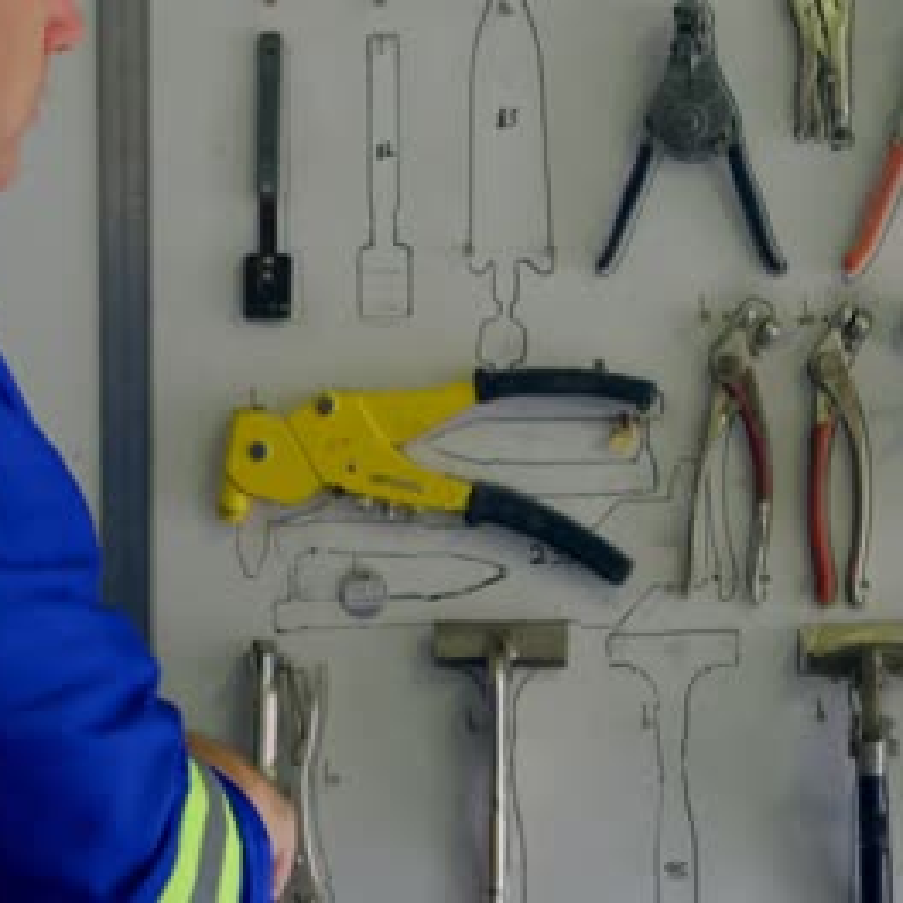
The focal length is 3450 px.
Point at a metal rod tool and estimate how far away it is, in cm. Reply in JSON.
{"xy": [268, 196], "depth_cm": 225.8}
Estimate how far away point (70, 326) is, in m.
2.29
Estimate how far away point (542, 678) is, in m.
2.24
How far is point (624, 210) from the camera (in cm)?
222.5
